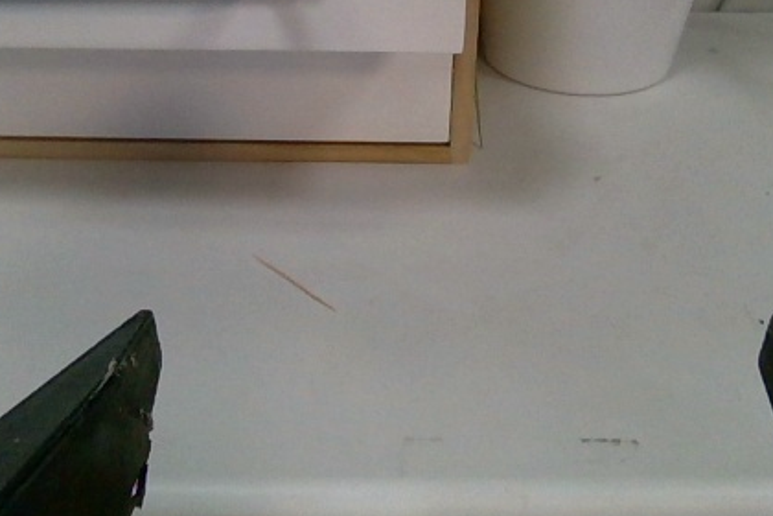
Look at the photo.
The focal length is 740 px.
Project the fingertip-to-thin wooden splinter located at 295,282 vector onto the approach axis: how long is it? (Unit: centimetres) Roughly is fine. Leave out the unit.
20

Find the left/right offset of the thin wooden splinter located at 295,282 relative to the tips of the gripper. (Unit: centimetres) Roughly is fine.
left 5

